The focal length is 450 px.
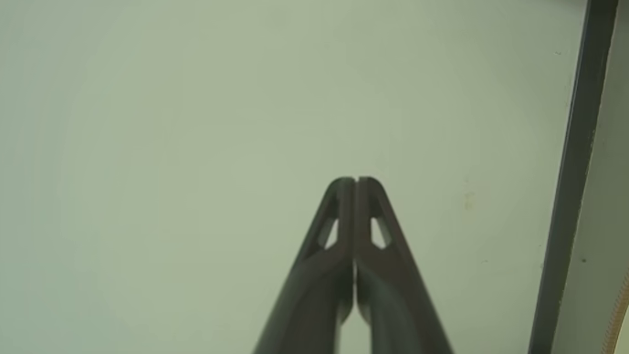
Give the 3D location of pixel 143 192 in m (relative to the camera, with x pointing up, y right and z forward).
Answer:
(-0.022, -0.238, 0.669)

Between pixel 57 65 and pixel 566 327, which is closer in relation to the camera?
pixel 57 65

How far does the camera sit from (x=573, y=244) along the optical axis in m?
0.75

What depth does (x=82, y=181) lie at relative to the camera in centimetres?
65.5

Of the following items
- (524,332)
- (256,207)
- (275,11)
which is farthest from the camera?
(524,332)

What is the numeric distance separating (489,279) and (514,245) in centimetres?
8.0

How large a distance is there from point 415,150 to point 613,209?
0.32 m

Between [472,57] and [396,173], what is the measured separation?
0.20 m

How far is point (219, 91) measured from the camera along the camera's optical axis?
2.012 ft

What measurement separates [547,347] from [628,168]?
0.46 metres

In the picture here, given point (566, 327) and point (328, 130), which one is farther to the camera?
point (566, 327)

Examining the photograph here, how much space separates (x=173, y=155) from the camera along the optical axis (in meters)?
0.65

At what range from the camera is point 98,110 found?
615 millimetres

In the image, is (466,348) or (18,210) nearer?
(18,210)

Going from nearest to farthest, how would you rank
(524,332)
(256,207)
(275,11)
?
(275,11) → (256,207) → (524,332)

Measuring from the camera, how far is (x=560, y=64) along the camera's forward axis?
2.030 ft

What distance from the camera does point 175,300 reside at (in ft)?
2.47

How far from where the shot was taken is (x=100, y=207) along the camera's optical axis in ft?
2.21

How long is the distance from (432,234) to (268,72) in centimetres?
37.0

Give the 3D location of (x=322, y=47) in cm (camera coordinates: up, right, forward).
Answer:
(16.9, 1.1, 59.3)

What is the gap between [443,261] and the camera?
30.09 inches

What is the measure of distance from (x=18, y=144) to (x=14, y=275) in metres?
0.21

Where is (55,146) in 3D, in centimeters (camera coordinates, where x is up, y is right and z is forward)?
(4.0, -33.5, 63.0)
